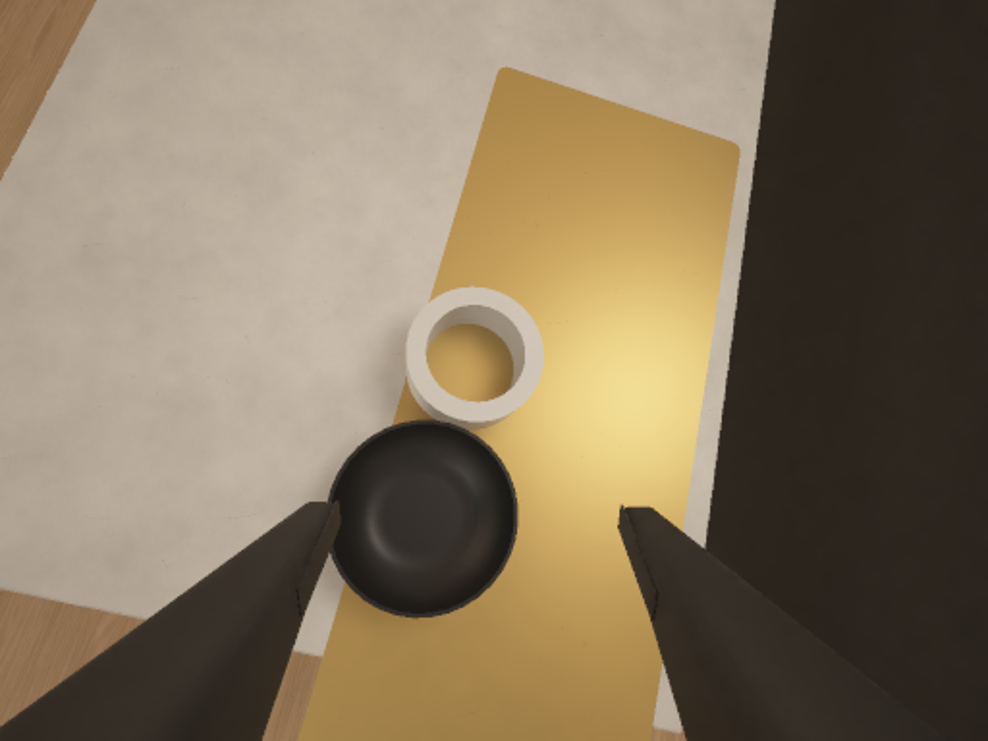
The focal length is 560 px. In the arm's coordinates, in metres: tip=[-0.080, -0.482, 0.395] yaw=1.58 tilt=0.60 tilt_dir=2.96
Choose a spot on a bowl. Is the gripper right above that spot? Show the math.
Bowl: at (423, 518)
Spot straight below the gripper: (428, 504)
Gap right in the picture ≈ -0.002 m
Gap up in the picture ≈ -0.011 m
Picture right, in the arm's axes = (cos(yaw), sin(yaw)) = (cos(1.58), sin(1.58)) = (-0.009, 1.000)
Picture up, in the arm's axes = (-sin(yaw), cos(yaw)) = (-1.000, -0.009)
Move = gap right × picture right + gap up × picture up = -0.002 × (-0.009, 1.000) + (-0.011) × (-1.000, -0.009) = (0.011, -0.002) m
New position = tip + move = (-0.080, -0.482) + (0.011, -0.002) = (-0.069, -0.484) m
Length of the move = √(0.011² + (-0.002)²) = 0.011 m
Lined up (within 0.02 m)? 0.011 < 0.02, so yes
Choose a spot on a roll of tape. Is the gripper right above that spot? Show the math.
Roll of tape: at (493, 319)
Spot straight below the gripper: (428, 504)
Gap right in the picture ≈ 0.045 m
Gap up in the picture ≈ 0.147 m
Picture right, in the arm's axes = (cos(yaw), sin(yaw)) = (cos(1.58), sin(1.58)) = (-0.009, 1.000)
Picture up, in the arm's axes = (-sin(yaw), cos(yaw)) = (-1.000, -0.009)
Move = gap right × picture right + gap up × picture up = 0.045 × (-0.009, 1.000) + 0.147 × (-1.000, -0.009) = (-0.147, 0.044) m
New position = tip + move = (-0.080, -0.482) + (-0.147, 0.044) = (-0.227, -0.438) m
Length of the move = √((-0.147)² + 0.044²) = 0.153 m
Lined up (within 0.02 m)? 0.153 ≥ 0.02, so no
